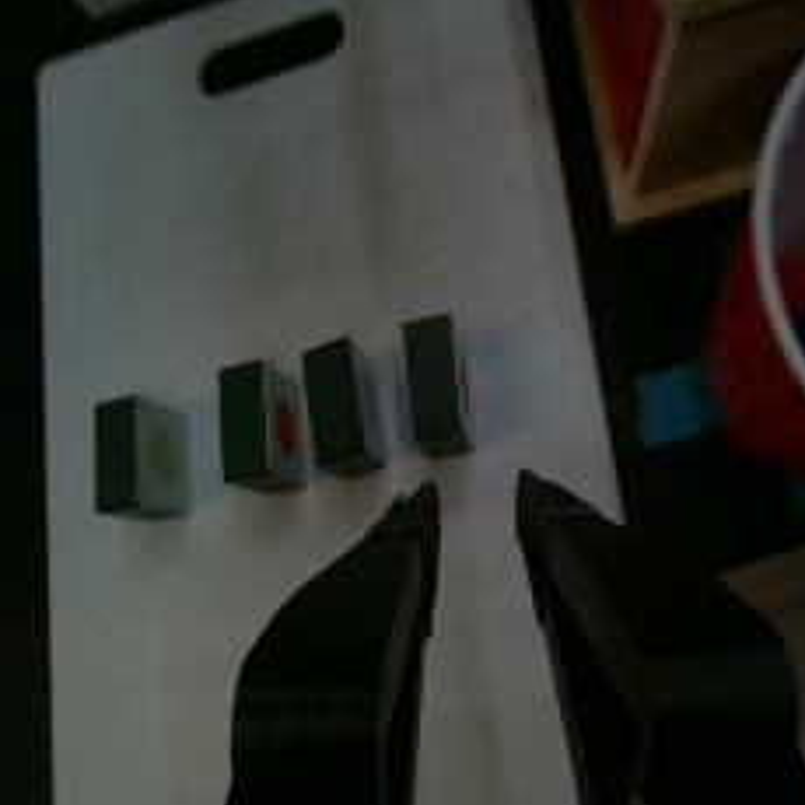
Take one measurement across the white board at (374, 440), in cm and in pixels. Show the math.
Real size ≈ 27.0 cm
Edge pixels: (47, 448), (606, 436)
Size in pixels = √((606 - 47)² + (448 - 436)²) = 559 px
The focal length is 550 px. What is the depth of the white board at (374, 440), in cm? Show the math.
Depth = focal length · real size / size in pixels = 550 · 27.0 / 559 = 26.6 cm
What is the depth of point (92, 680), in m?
0.25
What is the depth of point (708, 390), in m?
0.23
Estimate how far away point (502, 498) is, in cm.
23.6
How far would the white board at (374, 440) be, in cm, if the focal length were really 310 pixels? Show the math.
Depth = focal length · real size / size in pixels = 310 · 27.0 / 559 = 15.0 cm
